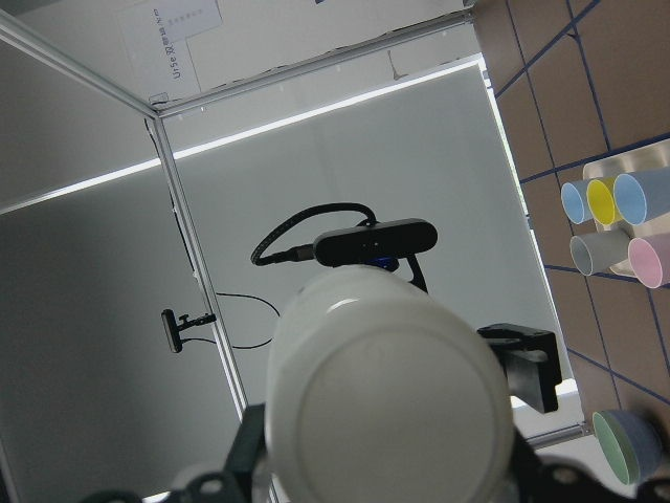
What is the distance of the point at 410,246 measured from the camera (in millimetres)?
340

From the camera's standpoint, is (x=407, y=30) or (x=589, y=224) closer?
(x=589, y=224)

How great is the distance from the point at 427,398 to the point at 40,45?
0.965 meters

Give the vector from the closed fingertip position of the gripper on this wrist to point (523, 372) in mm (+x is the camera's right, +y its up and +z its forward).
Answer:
(76, 1, 69)

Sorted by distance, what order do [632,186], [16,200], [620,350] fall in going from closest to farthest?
[632,186] → [620,350] → [16,200]

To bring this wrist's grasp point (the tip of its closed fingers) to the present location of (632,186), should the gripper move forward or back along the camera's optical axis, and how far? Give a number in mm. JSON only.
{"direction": "forward", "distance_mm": 545}

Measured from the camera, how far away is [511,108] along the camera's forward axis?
1.227 meters

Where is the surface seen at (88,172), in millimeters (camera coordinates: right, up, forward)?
(-1125, 358, 2200)

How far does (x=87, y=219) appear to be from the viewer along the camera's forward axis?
2.200 meters

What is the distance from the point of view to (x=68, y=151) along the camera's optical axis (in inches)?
86.82

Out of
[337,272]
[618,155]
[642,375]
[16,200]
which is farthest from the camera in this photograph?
[16,200]

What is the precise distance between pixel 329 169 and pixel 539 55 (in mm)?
1188

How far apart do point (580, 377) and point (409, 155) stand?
112.3cm

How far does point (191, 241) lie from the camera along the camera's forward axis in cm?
131.7

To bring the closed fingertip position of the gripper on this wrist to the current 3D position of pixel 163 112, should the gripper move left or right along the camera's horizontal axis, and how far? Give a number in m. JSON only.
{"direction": "left", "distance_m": 0.489}

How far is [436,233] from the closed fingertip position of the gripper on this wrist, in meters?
0.204

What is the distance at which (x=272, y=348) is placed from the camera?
0.162 meters

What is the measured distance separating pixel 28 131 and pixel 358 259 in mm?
2424

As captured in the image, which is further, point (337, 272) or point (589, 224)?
point (589, 224)

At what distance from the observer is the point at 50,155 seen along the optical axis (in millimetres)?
2214

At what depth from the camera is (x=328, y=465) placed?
0.126 meters

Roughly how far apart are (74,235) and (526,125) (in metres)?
1.958

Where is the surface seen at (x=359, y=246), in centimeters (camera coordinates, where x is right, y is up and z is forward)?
(1.6, 0.3, 34.1)

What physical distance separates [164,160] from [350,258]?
1110mm

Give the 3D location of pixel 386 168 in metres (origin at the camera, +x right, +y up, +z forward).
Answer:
(0.212, 0.357, 2.085)

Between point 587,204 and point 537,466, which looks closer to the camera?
point 537,466

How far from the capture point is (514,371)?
241mm
